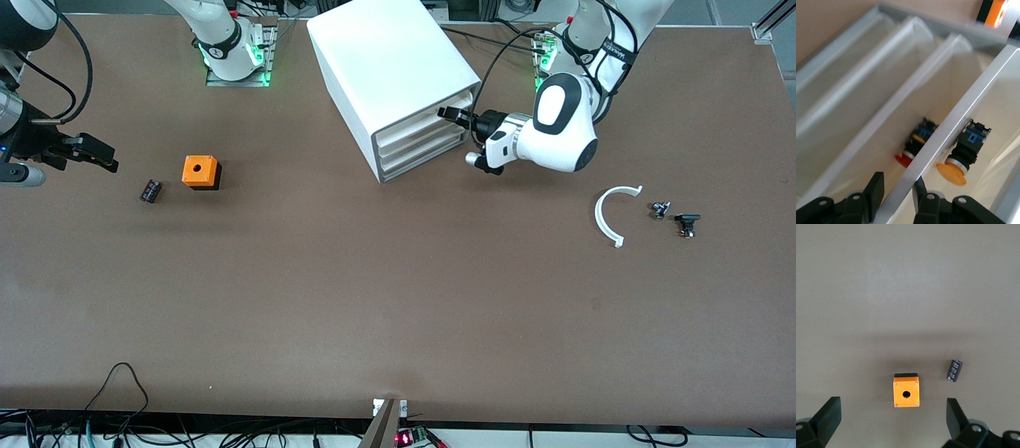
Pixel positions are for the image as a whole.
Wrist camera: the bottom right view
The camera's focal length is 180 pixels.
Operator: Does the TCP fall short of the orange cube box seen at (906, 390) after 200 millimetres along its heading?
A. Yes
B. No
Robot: A
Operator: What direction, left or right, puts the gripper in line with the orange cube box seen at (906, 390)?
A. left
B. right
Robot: B
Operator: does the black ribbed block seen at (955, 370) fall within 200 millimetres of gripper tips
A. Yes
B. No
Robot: B
